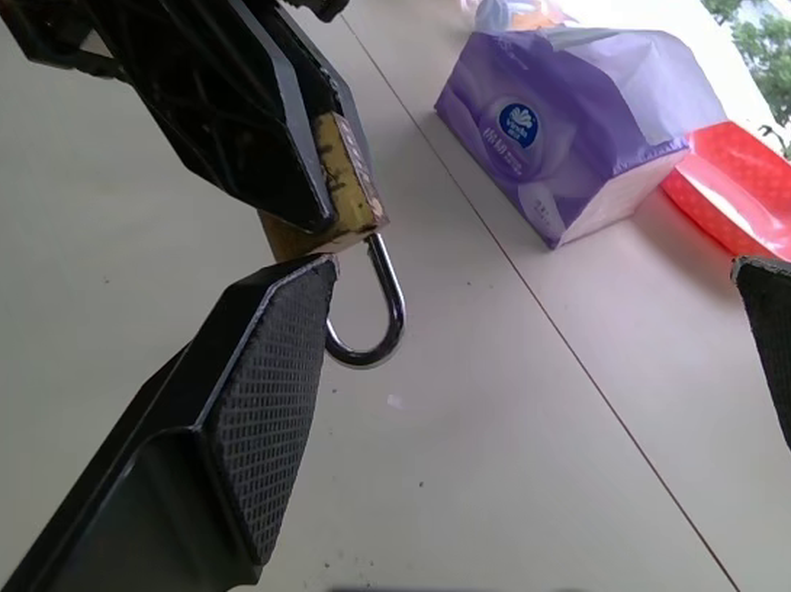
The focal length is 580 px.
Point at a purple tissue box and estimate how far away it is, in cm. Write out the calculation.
Position in the image: (540, 116)
Endpoints: (498, 184), (599, 71)
Size in the image = √((599 − 498)² + (184 − 71)²) = 152 px
Actual size ≈ 8.8 cm
Depth = focal length × actual size / size in the image = 580 × 8.8 / 152 = 33.6 cm
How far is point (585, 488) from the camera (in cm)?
25.0
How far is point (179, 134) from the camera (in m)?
0.102
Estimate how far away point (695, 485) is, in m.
0.274
